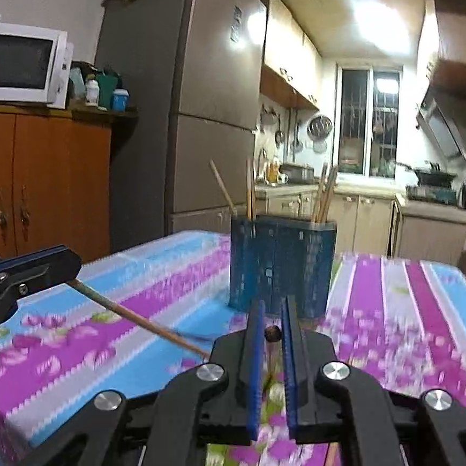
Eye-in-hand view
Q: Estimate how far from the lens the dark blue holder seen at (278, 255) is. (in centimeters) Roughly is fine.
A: approx. 44 centimeters
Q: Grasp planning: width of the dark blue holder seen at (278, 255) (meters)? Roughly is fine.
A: approx. 0.14 meters
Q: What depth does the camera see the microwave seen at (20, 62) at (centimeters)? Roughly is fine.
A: approx. 64 centimeters
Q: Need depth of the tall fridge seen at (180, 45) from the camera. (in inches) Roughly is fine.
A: approx. 40 inches
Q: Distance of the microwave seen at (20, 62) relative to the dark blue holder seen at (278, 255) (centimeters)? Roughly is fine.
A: approx. 92 centimeters
